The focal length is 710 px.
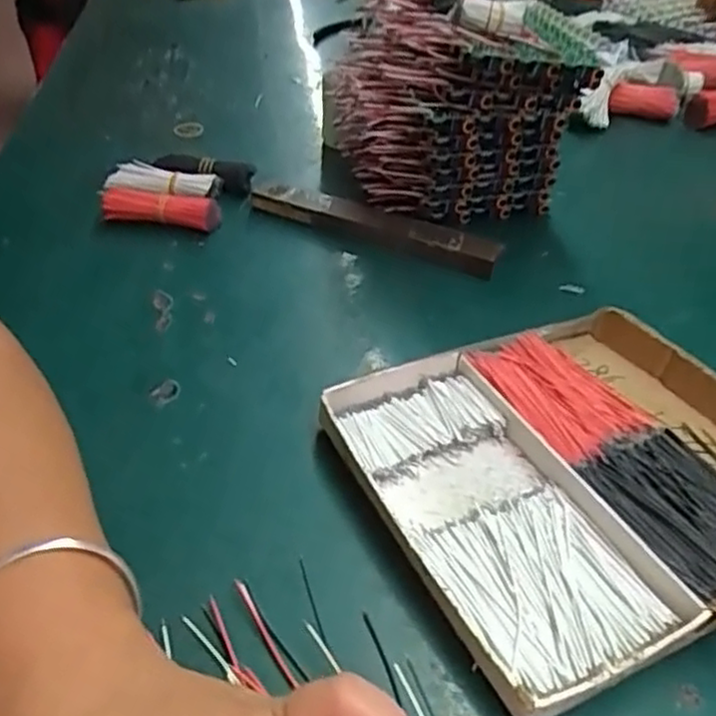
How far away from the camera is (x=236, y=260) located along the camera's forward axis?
0.53 meters

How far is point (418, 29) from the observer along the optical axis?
0.52 m

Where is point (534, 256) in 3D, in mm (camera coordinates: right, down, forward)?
(134, -77, 538)

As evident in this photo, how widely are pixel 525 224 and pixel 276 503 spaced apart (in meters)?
0.35

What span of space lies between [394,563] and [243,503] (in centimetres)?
8.1

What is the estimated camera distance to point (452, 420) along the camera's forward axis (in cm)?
38.3

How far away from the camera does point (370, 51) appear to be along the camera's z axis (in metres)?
0.56

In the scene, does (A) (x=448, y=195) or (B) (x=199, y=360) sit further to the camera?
(A) (x=448, y=195)

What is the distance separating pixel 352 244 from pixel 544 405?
0.22 m

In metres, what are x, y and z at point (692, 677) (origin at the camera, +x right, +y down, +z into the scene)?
(0.135, 0.129, 0.285)

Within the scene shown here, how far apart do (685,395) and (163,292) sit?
33.5 cm

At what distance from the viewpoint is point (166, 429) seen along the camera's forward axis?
38.9 centimetres

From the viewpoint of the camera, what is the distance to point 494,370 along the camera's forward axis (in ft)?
1.32

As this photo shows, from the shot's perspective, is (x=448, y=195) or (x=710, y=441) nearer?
(x=710, y=441)

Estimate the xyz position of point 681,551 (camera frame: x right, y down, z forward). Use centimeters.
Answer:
(14.5, 8.7, 31.7)

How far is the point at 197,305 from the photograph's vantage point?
47.3 cm

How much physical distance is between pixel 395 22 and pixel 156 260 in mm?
264

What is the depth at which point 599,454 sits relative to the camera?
1.184 feet

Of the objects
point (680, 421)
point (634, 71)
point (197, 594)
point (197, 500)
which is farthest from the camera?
point (634, 71)

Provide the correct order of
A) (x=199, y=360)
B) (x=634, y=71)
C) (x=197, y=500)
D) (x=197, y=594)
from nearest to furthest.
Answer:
(x=197, y=594), (x=197, y=500), (x=199, y=360), (x=634, y=71)

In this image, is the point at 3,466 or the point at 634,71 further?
the point at 634,71

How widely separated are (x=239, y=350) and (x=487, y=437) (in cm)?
16.2

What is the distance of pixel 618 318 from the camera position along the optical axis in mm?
433
